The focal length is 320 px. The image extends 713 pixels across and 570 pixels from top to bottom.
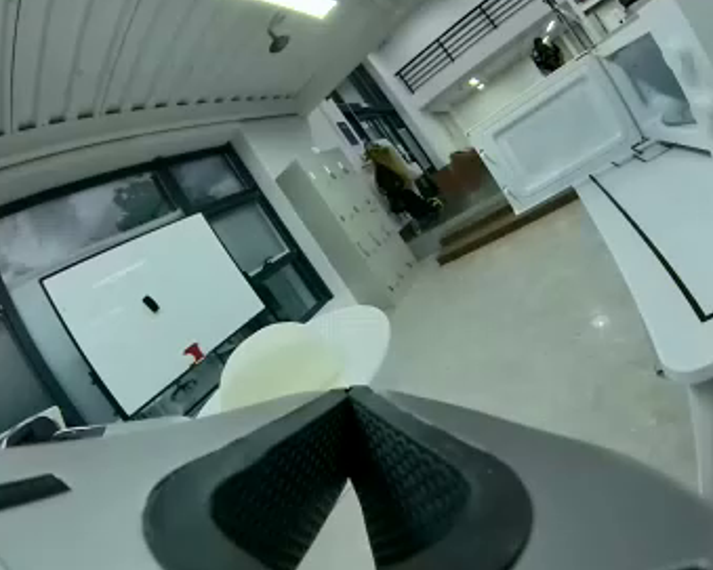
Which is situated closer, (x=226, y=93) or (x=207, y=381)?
(x=207, y=381)

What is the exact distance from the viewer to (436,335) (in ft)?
7.427

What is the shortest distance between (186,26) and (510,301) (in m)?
3.038

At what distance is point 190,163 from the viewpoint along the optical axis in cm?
294.3

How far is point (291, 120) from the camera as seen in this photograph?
12.689 feet

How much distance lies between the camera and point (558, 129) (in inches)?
23.87

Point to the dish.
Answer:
[291, 358]

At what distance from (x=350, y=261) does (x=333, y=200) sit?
2.192 ft

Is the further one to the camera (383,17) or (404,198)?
(404,198)

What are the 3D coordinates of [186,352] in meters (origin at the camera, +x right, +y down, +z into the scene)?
(-1.049, 0.442, 1.846)

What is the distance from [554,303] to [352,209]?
2.308 meters

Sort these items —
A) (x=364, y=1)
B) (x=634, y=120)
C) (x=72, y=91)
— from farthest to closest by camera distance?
(x=364, y=1), (x=72, y=91), (x=634, y=120)

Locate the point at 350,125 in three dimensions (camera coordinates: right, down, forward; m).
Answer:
(-0.099, -2.701, 4.940)

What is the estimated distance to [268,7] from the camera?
1.966m

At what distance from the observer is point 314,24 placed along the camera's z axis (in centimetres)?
251.9

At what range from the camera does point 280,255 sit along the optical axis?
3489 mm

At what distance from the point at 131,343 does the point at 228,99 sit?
2.769 m

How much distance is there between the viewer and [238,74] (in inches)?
105.09
